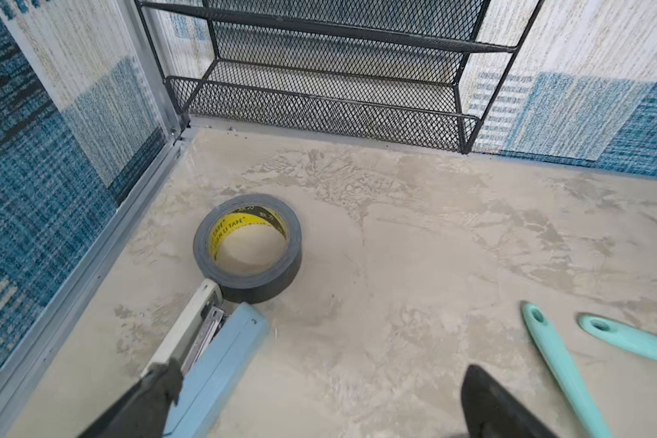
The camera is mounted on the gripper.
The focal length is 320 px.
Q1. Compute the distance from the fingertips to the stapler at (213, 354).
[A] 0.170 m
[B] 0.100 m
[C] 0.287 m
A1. A

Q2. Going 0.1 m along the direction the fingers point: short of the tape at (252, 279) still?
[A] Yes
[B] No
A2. A

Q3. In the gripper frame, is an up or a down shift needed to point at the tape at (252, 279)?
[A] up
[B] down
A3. B

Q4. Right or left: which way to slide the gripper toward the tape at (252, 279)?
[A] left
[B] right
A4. A

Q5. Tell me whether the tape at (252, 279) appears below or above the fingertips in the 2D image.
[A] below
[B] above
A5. B

